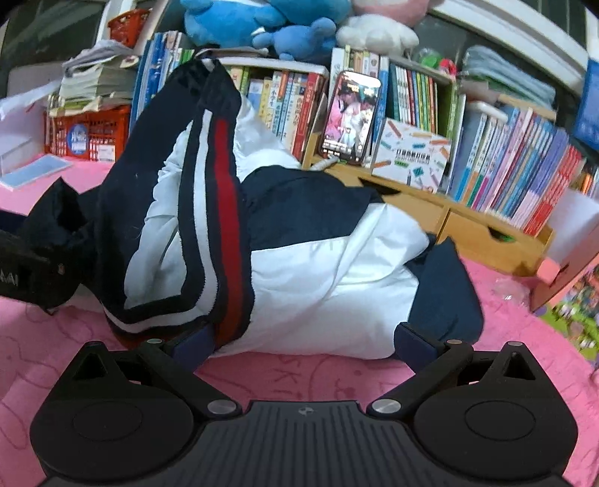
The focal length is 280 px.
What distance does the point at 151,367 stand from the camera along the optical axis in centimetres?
6.9

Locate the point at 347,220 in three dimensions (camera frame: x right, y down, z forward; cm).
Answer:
(3.1, -2.7, 20.5)

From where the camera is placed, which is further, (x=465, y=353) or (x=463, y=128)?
(x=463, y=128)

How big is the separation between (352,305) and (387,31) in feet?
1.548

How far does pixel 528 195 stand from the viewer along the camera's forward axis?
15.91 inches

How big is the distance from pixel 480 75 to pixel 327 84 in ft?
0.972

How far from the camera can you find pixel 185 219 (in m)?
0.168

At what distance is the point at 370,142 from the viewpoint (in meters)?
0.431

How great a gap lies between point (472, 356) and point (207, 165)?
0.213 metres

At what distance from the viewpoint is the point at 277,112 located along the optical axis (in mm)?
442

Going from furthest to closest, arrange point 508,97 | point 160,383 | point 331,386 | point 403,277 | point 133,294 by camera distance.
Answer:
point 508,97
point 403,277
point 331,386
point 133,294
point 160,383

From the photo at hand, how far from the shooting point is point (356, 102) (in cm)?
41.5

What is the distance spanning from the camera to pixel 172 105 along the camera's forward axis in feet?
0.710

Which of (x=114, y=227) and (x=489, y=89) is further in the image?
(x=489, y=89)

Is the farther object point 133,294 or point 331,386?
point 331,386

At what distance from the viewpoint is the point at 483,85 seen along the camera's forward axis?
33.6 centimetres

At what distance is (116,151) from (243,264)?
1.644ft

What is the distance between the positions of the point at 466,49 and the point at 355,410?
2.367 feet

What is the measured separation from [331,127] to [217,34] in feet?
0.921

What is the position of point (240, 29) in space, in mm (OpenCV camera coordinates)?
(-115, -404, 365)

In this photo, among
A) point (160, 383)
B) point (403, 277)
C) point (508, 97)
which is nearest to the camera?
point (160, 383)

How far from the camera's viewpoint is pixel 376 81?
402 mm

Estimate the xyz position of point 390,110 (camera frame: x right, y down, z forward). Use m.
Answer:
(0.149, -0.259, 0.430)
